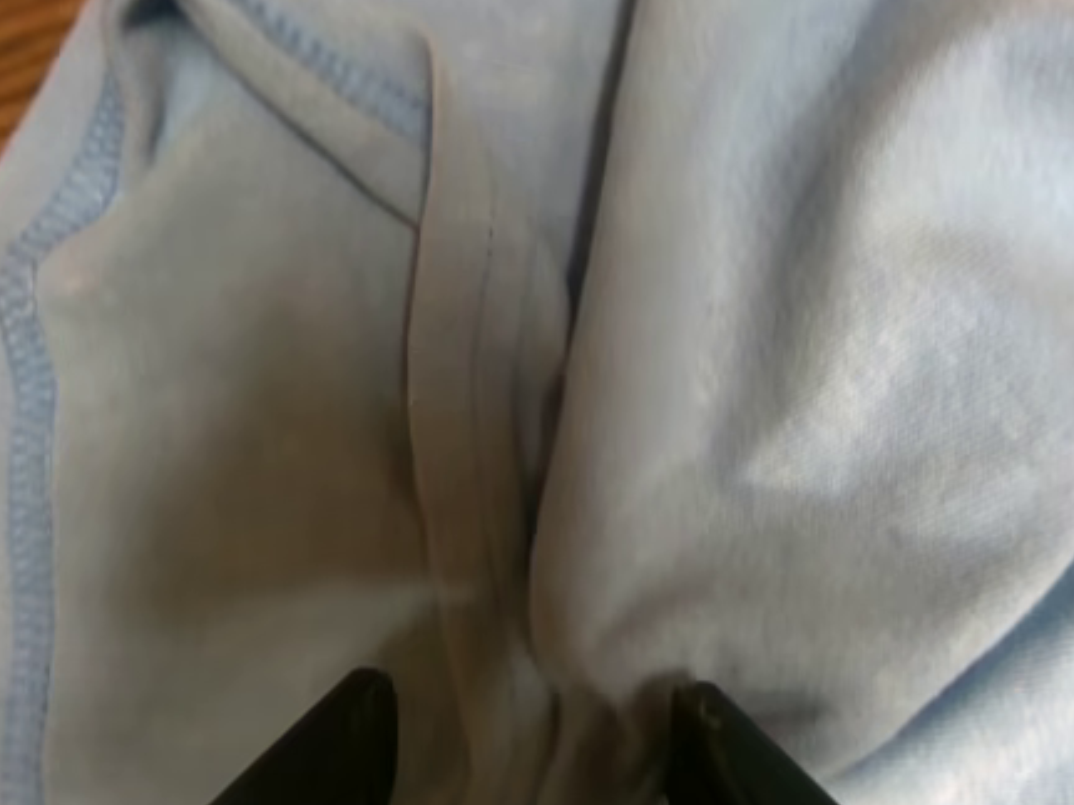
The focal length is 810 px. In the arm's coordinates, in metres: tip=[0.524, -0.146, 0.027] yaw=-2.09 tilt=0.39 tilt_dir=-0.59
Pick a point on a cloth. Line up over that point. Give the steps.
Cloth: pixel (893, 478)
Where the gripper would land: (529, 666)
Error right in the image ≈ 0.047 m
Error up in the image ≈ 0.026 m
Image right, in the arm's axes = (cos(yaw), sin(yaw)) = (cos(-2.09), sin(-2.09)) = (-0.496, -0.868)
Image up, in the arm's axes = (-sin(yaw), cos(yaw)) = (0.868, -0.496)
Move = error right × image right + error up × image up = 0.047 × (-0.496, -0.868) + 0.026 × (0.868, -0.496) = (-0.001, -0.054) m
Target = tip + move = (0.524, -0.146) + (-0.001, -0.054) = (0.523, -0.200) m
Distance to move = √((-0.001)² + (-0.054)²) = 0.054 m
Lined up already (within 0.02 m)? 0.054 ≥ 0.02, so no
